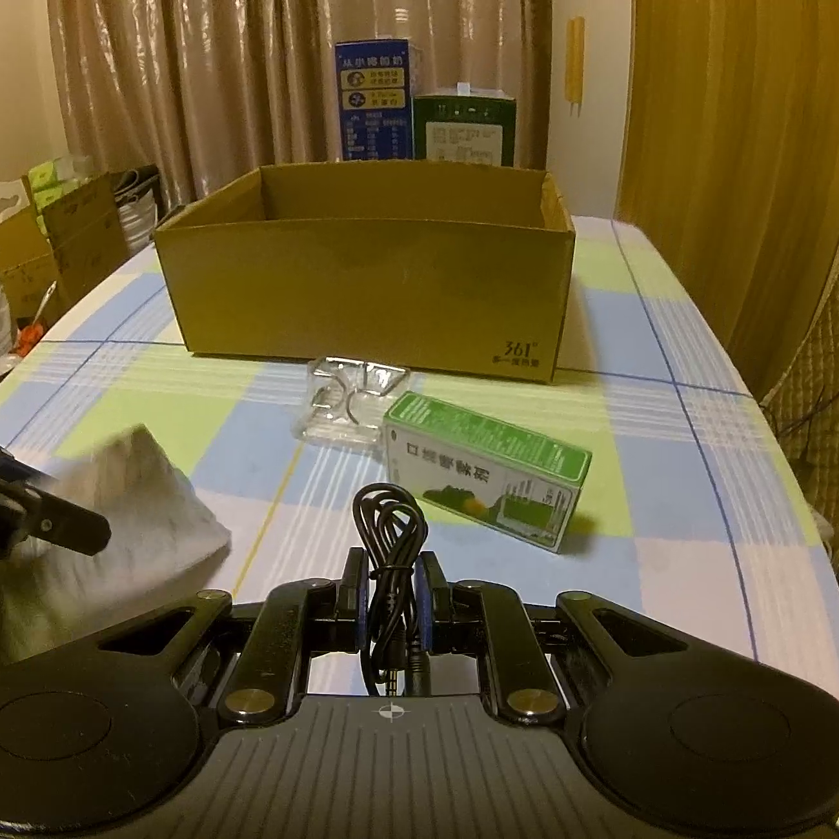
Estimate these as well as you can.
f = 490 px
> Check which of the cardboard box seen at (404, 263) and the blue carton seen at (375, 117) is farther from the camera.
the blue carton
> the depth at the green box seen at (464, 129)?
about 48.3 centimeters
> The green-and-white carton seen at (497, 473) — real length?
about 11.4 centimeters
